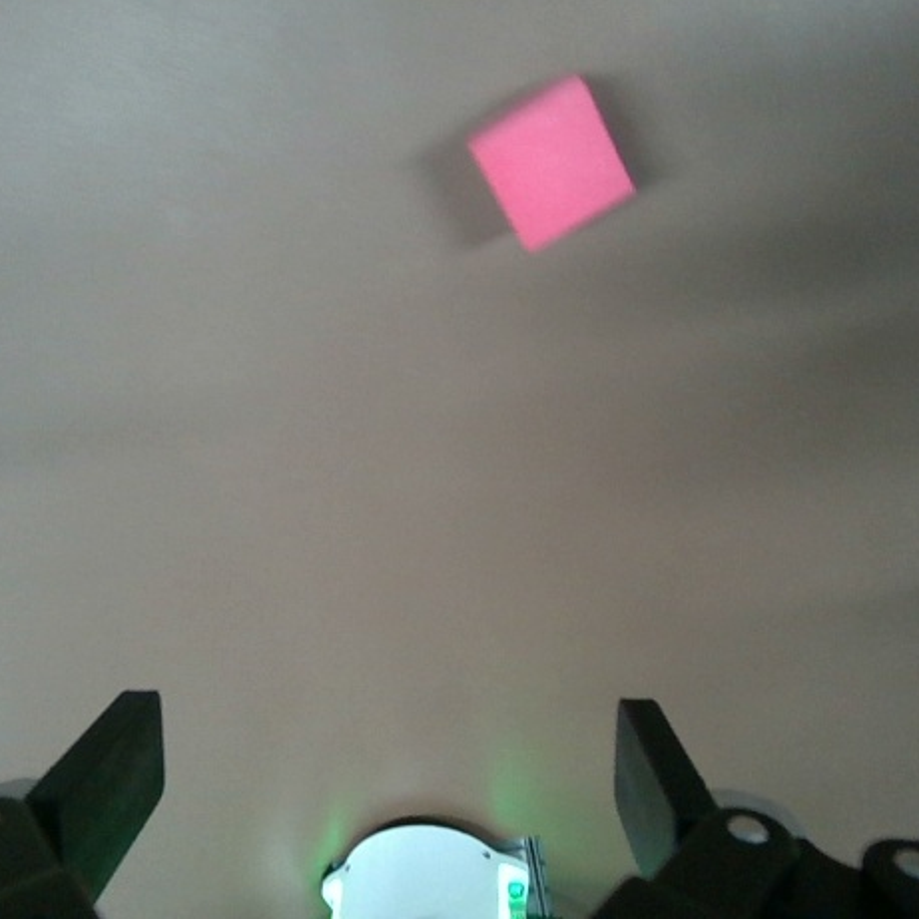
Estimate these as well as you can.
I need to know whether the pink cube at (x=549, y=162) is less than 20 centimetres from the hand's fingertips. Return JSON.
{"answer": false}

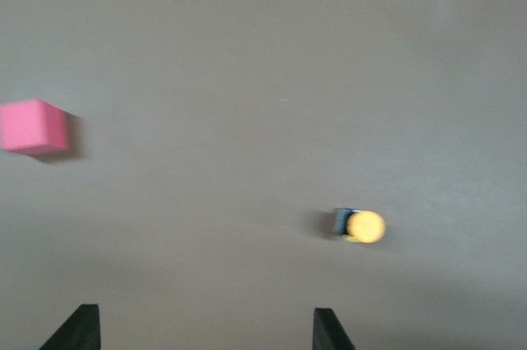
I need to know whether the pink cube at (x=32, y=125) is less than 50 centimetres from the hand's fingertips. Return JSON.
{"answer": true}

